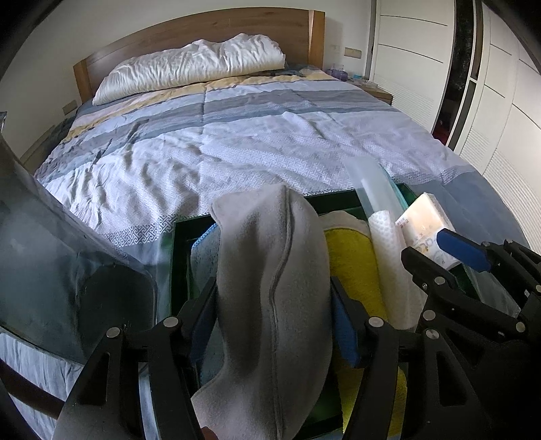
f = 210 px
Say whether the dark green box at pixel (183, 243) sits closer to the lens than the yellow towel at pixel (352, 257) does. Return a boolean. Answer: False
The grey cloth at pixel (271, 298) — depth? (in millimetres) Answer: 100 millimetres
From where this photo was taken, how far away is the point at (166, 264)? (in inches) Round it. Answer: 8 inches
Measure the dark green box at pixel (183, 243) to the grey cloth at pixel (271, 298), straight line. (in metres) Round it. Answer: 0.15 metres
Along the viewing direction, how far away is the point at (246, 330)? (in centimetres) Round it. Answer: 10 centimetres
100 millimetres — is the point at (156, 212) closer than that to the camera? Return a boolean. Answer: False
